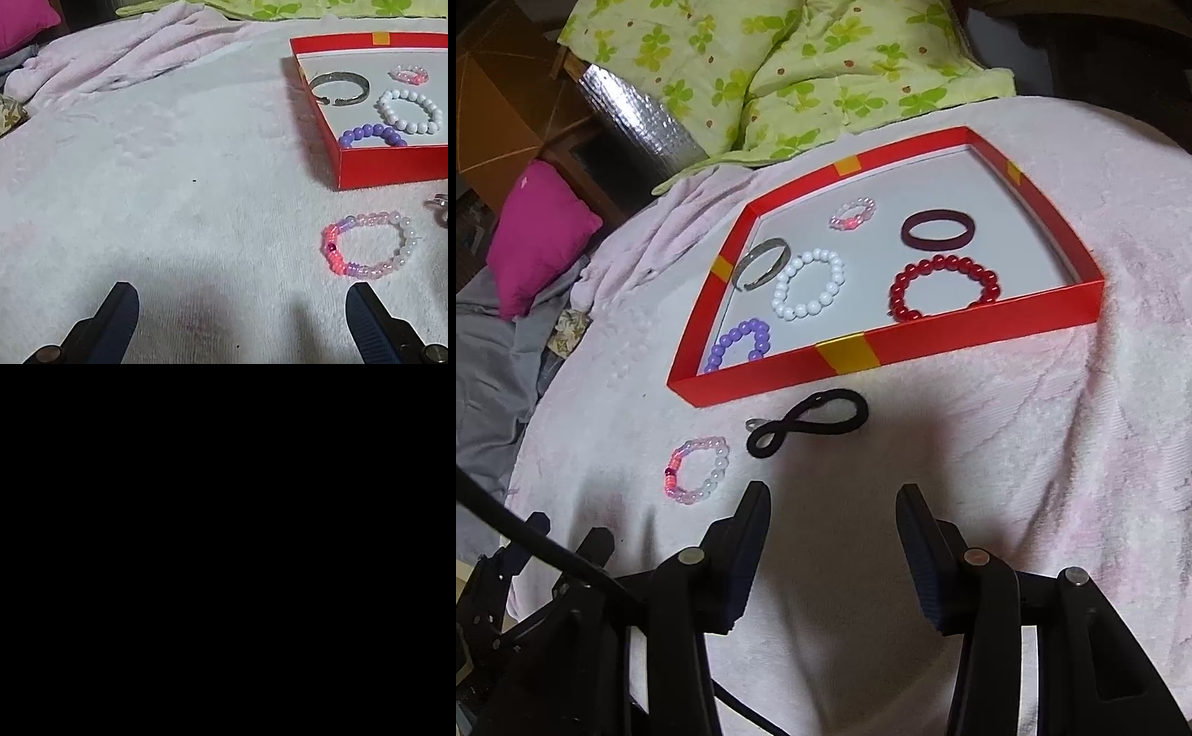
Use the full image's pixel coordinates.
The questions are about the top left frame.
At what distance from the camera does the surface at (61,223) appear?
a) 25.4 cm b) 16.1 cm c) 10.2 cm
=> a
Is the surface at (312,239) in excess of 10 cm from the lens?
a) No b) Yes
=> b
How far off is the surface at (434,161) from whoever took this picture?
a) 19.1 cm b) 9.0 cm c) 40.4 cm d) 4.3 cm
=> a
